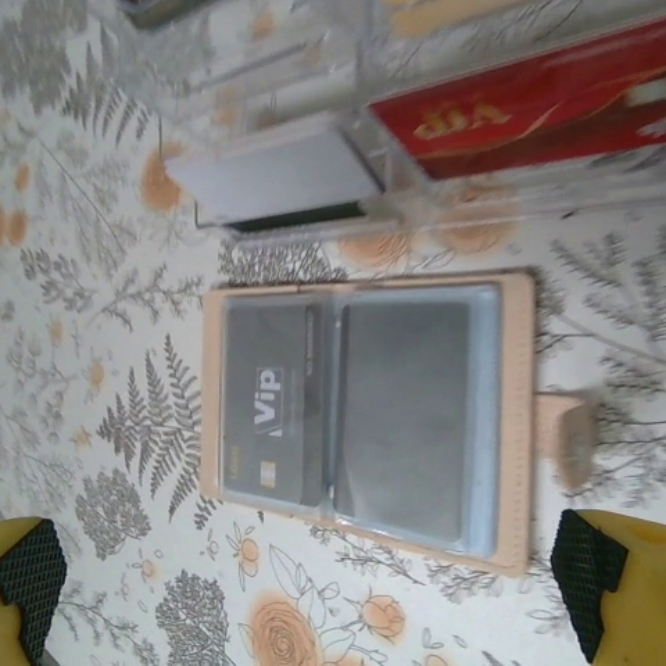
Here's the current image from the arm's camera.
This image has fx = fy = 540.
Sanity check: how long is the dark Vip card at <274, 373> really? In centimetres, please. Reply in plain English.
Roughly 8.9 cm at its longest.
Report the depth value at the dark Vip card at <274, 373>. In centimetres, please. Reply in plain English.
I'd say 24.3 cm.
